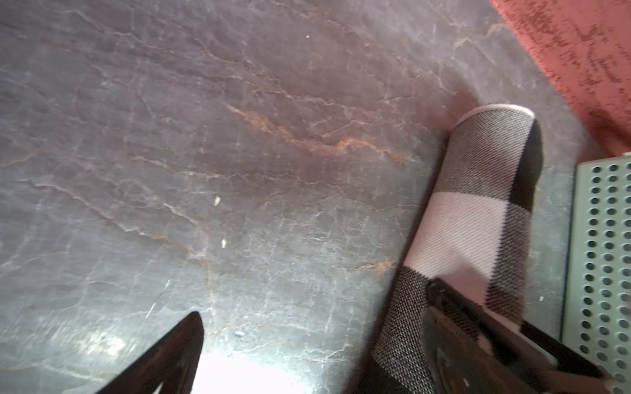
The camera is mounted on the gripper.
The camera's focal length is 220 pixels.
Input: In this wrist-cam shot, is the scarf located at (478, 205) on the left or the right side of the fingers?
Output: right
Input: How far does the hand have to reach forward to get level with the scarf located at (478, 205)? (Unit: centimetres) Number only.
Output: 10.2
